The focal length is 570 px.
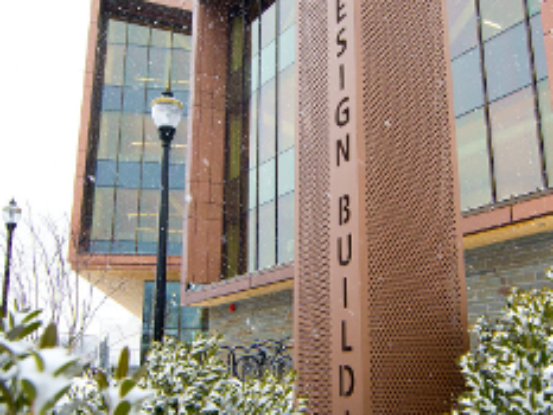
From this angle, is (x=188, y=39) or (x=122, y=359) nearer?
(x=122, y=359)

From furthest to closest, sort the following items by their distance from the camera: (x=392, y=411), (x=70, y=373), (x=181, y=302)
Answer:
1. (x=181, y=302)
2. (x=392, y=411)
3. (x=70, y=373)

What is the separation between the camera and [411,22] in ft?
17.9

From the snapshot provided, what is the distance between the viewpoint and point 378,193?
4.57 m

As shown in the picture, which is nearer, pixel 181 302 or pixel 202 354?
pixel 202 354

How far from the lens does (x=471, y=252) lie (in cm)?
969

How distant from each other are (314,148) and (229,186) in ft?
41.0

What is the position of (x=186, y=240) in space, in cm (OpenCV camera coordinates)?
(-250, 105, 1709)

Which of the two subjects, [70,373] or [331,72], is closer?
[70,373]

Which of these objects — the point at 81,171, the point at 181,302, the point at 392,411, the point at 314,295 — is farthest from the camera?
the point at 81,171

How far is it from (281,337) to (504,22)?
8293mm

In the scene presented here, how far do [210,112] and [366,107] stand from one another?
45.2ft

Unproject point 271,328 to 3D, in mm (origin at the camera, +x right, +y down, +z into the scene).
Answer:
(-46, 3068, 14142)

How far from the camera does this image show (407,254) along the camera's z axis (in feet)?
14.9

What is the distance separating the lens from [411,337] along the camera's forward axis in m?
4.32

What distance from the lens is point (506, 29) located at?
393 inches

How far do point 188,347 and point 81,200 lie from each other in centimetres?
2274

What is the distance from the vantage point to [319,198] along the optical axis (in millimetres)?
5140

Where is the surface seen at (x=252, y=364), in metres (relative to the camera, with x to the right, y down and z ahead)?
(-0.44, 3.31, 11.83)

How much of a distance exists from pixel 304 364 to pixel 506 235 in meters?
5.56

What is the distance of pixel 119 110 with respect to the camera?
28.2m

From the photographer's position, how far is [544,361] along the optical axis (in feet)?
8.06

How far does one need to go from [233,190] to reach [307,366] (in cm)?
1302
